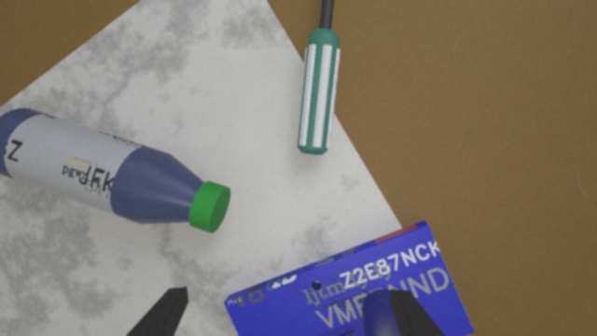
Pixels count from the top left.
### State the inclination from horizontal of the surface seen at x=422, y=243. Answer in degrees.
Approx. 0 deg.

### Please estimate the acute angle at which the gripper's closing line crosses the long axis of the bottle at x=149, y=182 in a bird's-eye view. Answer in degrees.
Approx. 16 deg.

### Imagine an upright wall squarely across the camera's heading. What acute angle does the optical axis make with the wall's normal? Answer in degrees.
Approx. 81 deg.

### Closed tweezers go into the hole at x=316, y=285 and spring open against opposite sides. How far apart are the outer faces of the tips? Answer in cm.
Approx. 0.7 cm.

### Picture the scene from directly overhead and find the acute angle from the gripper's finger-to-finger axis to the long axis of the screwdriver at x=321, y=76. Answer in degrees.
Approx. 85 deg.

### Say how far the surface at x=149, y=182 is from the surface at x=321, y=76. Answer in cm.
Approx. 11.6 cm.

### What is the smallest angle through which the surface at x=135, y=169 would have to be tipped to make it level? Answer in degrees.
Approx. 34 deg.

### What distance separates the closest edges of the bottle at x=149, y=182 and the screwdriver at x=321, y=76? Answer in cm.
Approx. 4.9 cm.

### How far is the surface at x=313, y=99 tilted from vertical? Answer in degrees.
Approx. 83 deg.

